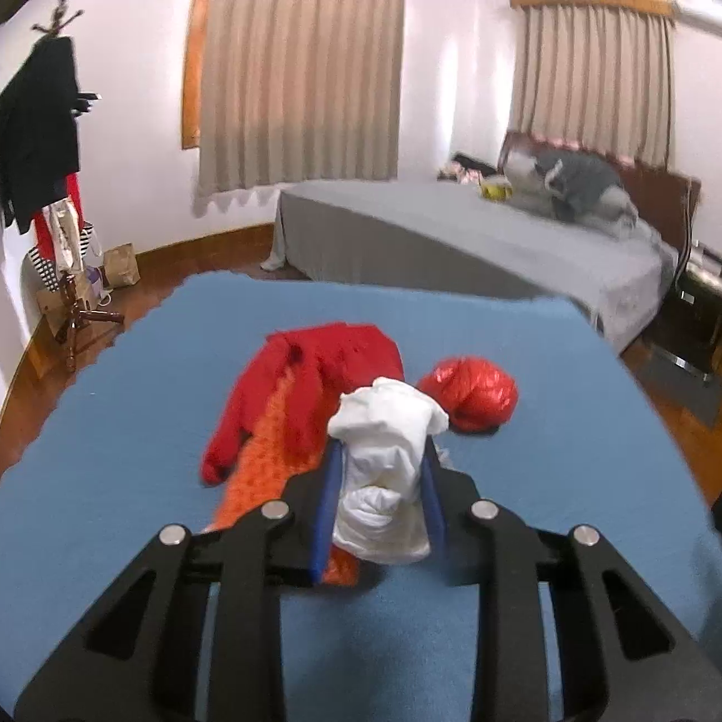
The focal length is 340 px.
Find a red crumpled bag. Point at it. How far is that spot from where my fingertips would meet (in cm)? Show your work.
Where the fingertips would meet: at (381, 452), depth ≈ 13.1 cm
Red crumpled bag: at (470, 392), depth ≈ 22.7 cm
Ahead = object depth − fingertip depth = 22.7 − 13.1 = 9.6 cm
Right of the fingertips ≈ 6.1 cm
Down from the fingertips ≈ -1.5 cm
Distance = √(ahead² + right² + down²) = √(9.6² + 6.1² + (-1.5)²) = 11.5 cm
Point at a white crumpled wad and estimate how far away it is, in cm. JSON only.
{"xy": [384, 422], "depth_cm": 12.6}
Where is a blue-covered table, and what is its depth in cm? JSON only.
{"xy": [545, 500], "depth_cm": 19.2}
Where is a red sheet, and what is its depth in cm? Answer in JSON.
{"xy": [323, 361], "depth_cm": 21.0}
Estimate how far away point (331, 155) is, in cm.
215.3
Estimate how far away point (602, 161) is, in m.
1.305
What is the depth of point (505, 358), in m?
0.323
